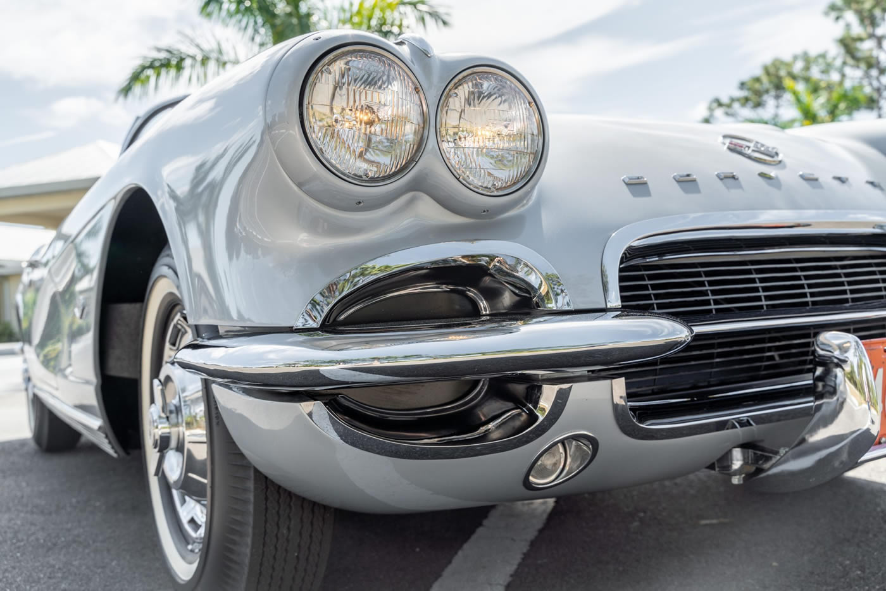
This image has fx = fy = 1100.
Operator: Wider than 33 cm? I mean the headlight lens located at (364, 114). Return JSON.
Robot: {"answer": false}
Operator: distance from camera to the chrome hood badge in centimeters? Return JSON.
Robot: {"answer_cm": 152}
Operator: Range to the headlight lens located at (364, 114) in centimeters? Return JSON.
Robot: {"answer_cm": 116}
